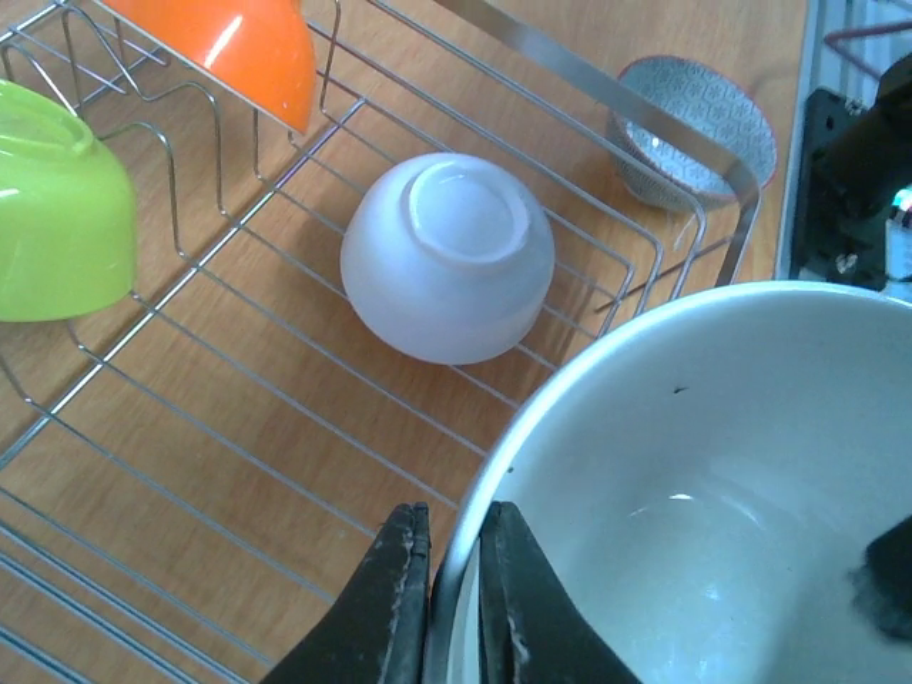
(1) Hooking the lime-yellow bowl located at (x=67, y=198) and towing it leftward across the picture would take it which way, toward the centre or away from the centre?
A) toward the centre
B) away from the centre
Solution: B
(2) Where, right or left, would the rack located at (x=214, y=441) be in a left-right mirrored copy of the picture?
A) left
B) right
Solution: B
(3) Stitching this image onto the right end of a panorama, would the rack located at (x=214, y=441) sit nearer the stitch line than the far edge?
A) no
B) yes
Solution: B
(4) If you faced the camera, which of your ears, left or right, would be nearer to the lime-yellow bowl located at (x=67, y=198)?
A) left
B) right
Solution: B
